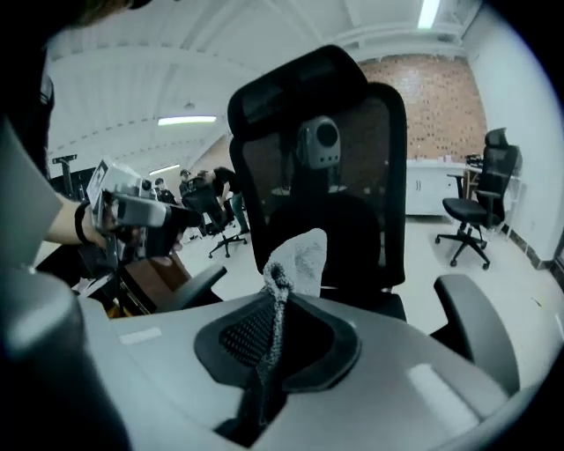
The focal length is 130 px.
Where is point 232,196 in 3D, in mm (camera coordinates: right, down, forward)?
(-874, -474, 2188)

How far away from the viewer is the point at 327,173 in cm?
29.2

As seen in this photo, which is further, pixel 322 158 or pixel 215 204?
pixel 215 204

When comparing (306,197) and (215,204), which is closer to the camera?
(306,197)

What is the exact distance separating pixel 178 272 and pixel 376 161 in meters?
0.945

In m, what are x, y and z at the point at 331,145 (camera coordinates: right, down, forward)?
(0.110, -0.178, 0.266)

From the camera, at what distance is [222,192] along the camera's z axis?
6.064 feet

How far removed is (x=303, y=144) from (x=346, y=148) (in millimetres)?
102

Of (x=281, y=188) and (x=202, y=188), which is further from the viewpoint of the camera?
(x=202, y=188)

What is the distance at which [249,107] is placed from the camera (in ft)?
0.909

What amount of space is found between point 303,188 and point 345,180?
0.105m

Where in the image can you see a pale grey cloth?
[298,258]

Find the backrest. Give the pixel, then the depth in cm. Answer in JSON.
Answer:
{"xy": [352, 167], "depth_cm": 26.4}

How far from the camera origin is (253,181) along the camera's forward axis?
0.391 m

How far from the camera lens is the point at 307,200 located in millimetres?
337

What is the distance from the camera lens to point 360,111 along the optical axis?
0.210 metres

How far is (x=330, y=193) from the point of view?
1.003 ft

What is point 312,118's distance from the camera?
259 mm

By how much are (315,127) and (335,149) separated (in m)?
0.071
